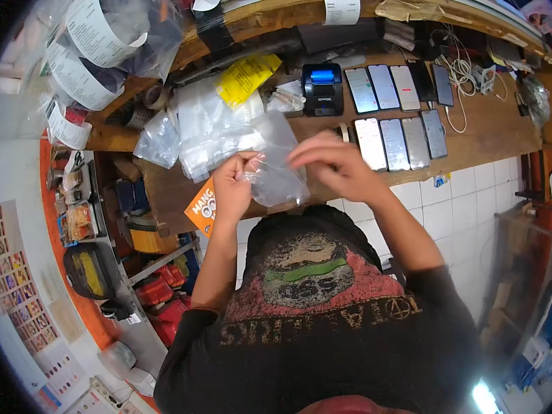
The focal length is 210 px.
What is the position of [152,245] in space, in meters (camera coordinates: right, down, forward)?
(-0.908, 0.283, 1.344)

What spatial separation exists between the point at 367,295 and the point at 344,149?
191 millimetres

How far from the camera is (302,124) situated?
607 millimetres

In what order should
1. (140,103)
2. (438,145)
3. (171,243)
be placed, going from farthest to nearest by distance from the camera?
(171,243), (140,103), (438,145)

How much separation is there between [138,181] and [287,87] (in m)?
1.344

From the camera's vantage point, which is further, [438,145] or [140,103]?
[140,103]

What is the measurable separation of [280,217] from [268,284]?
18.94 inches

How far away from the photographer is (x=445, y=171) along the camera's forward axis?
1.795 ft

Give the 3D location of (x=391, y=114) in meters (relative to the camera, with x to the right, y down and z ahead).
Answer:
(0.355, -0.288, 0.545)

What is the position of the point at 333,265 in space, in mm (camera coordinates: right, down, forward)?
(82, 85, 292)

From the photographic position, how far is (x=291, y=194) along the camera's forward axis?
420 mm

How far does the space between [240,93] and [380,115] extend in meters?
0.433

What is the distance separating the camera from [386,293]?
0.216m

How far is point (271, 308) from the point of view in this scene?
0.769 feet

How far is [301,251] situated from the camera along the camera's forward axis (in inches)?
13.11

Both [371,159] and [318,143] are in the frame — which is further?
[371,159]

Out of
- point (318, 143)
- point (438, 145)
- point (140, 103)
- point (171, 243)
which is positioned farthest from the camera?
point (171, 243)

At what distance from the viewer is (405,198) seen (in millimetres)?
1266

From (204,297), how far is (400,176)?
2.059ft

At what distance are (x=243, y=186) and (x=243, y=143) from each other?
0.341 m

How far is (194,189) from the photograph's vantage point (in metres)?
0.733

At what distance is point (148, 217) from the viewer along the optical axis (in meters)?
1.269
